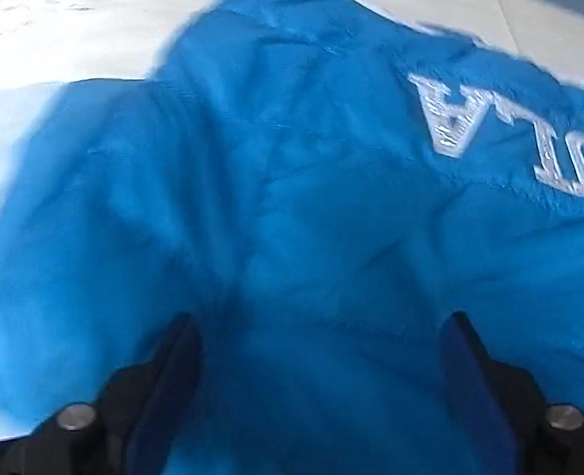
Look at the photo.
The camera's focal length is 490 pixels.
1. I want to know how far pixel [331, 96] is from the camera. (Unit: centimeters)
Looks like 17.4 centimeters.
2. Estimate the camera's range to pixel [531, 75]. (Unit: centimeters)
Maybe 20.9 centimeters.
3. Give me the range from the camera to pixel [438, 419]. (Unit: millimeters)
124 millimeters or so.
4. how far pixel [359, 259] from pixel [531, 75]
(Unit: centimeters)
Estimated: 14.3 centimeters.
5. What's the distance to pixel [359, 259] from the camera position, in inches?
5.8 inches, roughly.
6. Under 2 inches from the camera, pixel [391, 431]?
No.
